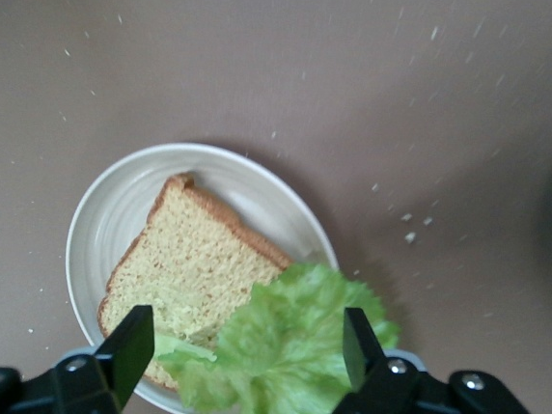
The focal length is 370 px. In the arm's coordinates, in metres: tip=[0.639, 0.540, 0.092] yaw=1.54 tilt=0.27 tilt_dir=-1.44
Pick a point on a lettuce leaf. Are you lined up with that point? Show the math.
Lettuce leaf: at (277, 363)
Spot straight below the gripper: (273, 285)
Offset right in the picture ≈ 0.008 m
Offset up in the picture ≈ -0.028 m
Picture right, in the arm's axes = (cos(yaw), sin(yaw)) = (cos(1.54), sin(1.54)) = (0.031, 1.000)
Picture up, in the arm's axes = (-sin(yaw), cos(yaw)) = (-1.000, 0.031)
Move = offset right · picture right + offset up · picture up = 0.008 · (0.031, 1.000) + (-0.028) · (-1.000, 0.031) = (0.028, 0.007) m
Goal = tip + move = (0.639, 0.540) + (0.028, 0.007) = (0.667, 0.547) m
Distance to move = √(0.028² + 0.007²) = 0.029 m
Lined up (within 0.02 m)? 0.029 ≥ 0.02, so no
